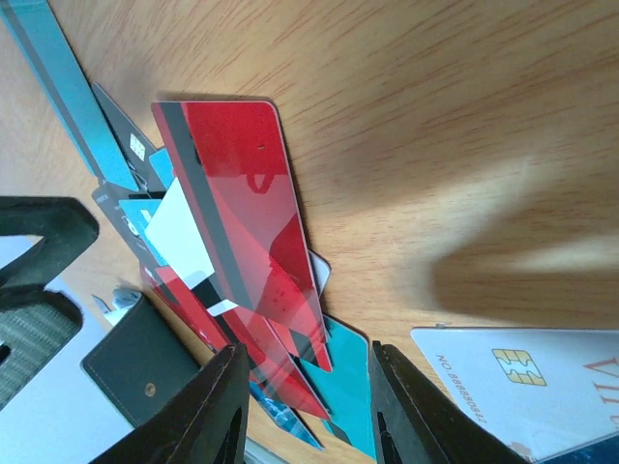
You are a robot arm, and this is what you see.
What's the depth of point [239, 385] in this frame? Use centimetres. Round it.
Somewhere near 9 centimetres.
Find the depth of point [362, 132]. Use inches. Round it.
Around 3 inches.
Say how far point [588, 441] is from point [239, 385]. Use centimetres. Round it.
About 8 centimetres.
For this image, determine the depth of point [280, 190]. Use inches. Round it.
Estimated at 4 inches.
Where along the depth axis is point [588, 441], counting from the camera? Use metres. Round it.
About 0.09 metres.
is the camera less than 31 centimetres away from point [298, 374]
yes
